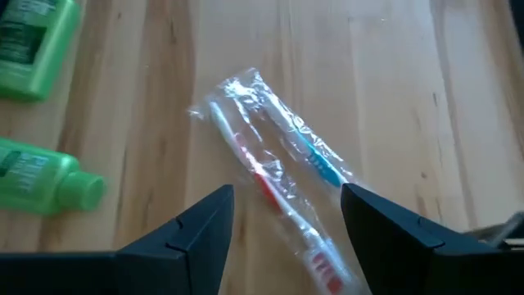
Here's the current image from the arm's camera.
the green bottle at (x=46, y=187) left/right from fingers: 14 cm to the left.
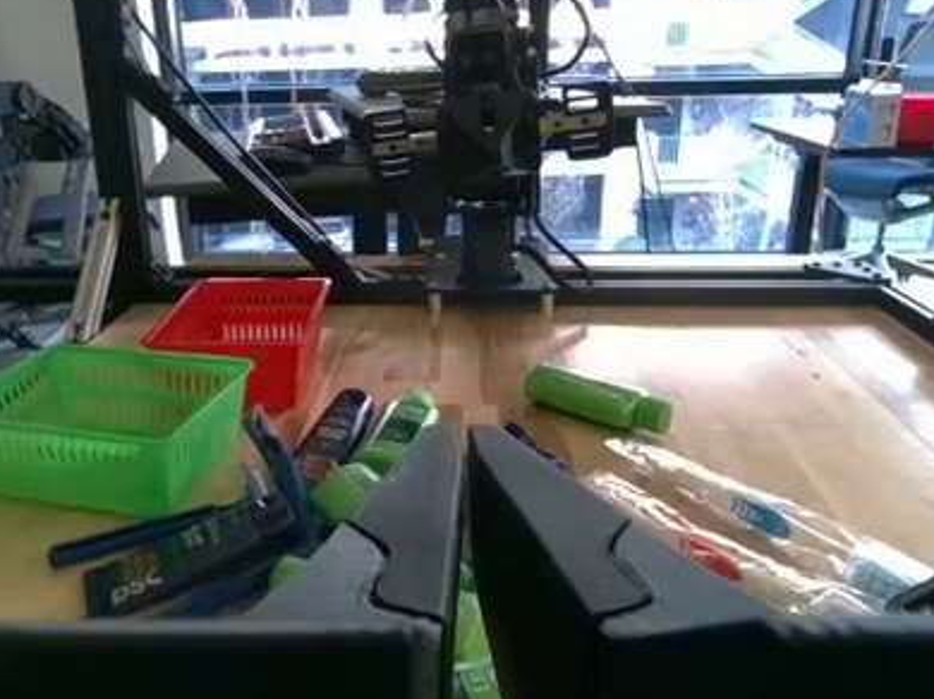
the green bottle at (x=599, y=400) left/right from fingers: 12 cm to the right.
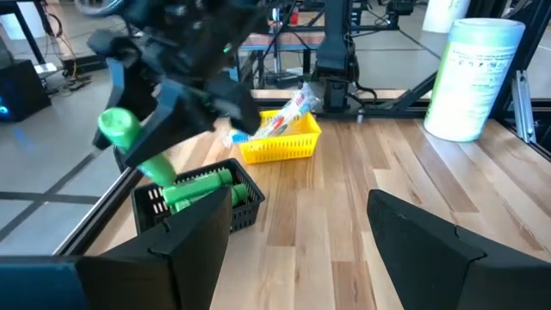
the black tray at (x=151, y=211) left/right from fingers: 19 cm to the left.
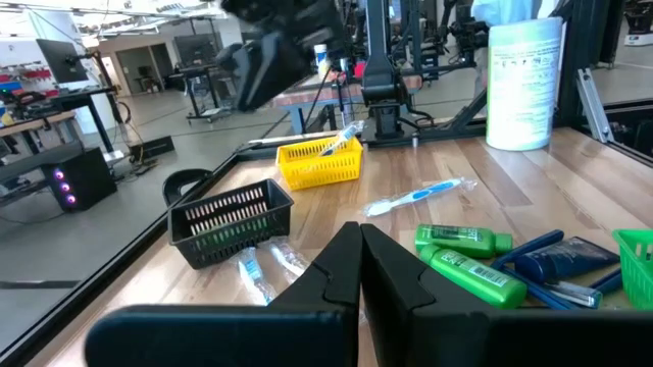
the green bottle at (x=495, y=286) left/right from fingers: 13 cm to the right.
